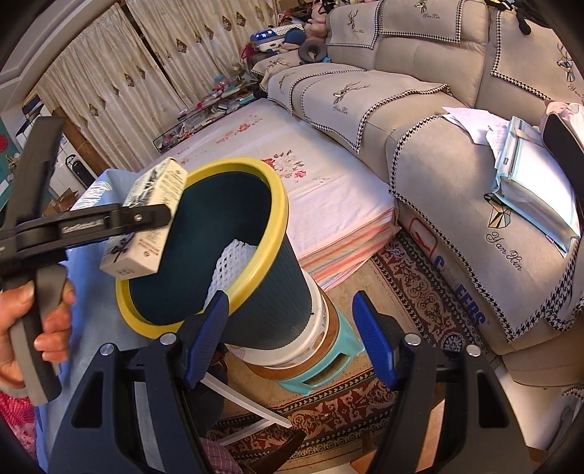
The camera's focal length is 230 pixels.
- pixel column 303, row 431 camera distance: 22 in
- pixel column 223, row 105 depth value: 79 in
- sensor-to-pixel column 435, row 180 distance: 19 in
